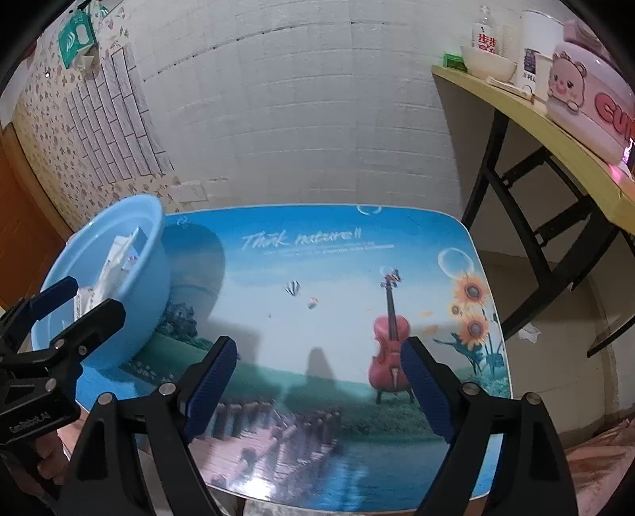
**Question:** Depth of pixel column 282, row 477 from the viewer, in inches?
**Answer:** 5.5 in

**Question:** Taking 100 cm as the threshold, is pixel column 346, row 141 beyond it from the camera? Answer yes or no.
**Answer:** no

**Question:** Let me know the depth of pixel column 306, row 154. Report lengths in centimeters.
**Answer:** 68.9 cm

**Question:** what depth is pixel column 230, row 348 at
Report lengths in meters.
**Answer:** 0.101 m

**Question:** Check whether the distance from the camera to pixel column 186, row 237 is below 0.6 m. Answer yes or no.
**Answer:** yes

